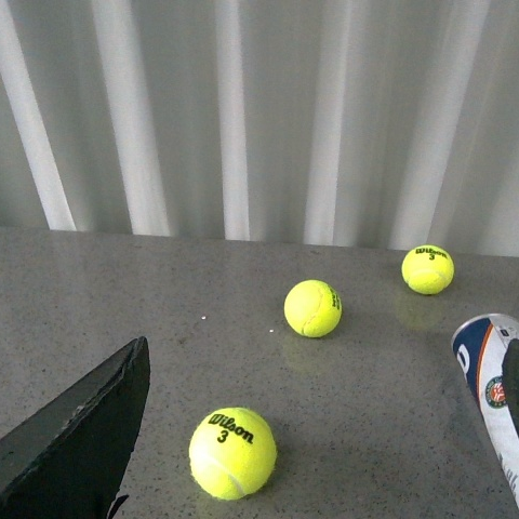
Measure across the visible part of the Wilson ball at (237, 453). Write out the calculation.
Physical size: about 6.9 cm
Edge pixels: (188, 453), (277, 453)
Size in pixels = 277 - 188 = 89 px
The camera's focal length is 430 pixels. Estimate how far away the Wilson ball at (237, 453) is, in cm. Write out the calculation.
Depth = focal length * physical size / size in pixels = 430 * 6.9 / 89 = 33.3 cm
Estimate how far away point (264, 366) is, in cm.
47.3
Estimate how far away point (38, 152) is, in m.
0.64
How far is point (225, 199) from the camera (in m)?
0.70
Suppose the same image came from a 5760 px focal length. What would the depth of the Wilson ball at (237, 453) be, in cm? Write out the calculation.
Depth = focal length * physical size / size in pixels = 5760 * 6.9 / 89 = 446.6 cm
